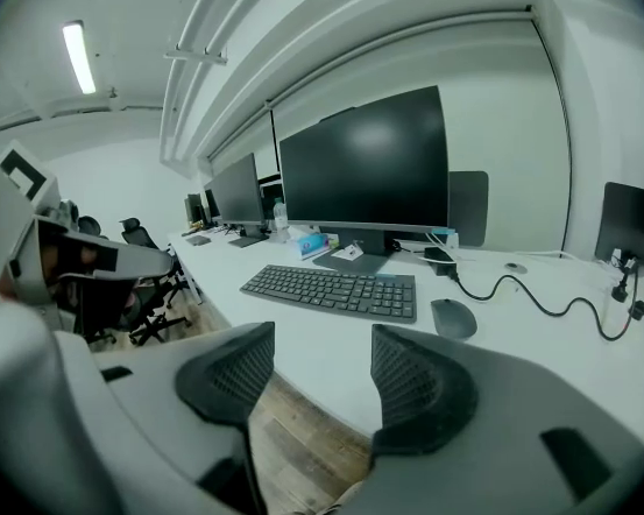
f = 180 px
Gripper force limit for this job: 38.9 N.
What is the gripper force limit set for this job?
The gripper force limit is 38.9 N.
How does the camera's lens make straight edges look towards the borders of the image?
They look curved, as they would through a wide-angle or fisheye lens.
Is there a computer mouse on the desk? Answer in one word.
Yes
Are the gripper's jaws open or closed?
The gripper's jaws are open, with a clear gap between them.
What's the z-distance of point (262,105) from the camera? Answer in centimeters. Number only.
110.3
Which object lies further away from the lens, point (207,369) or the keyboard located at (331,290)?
keyboard located at (331,290)
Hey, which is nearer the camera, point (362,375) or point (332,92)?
point (362,375)
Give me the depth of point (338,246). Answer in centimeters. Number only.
65.3
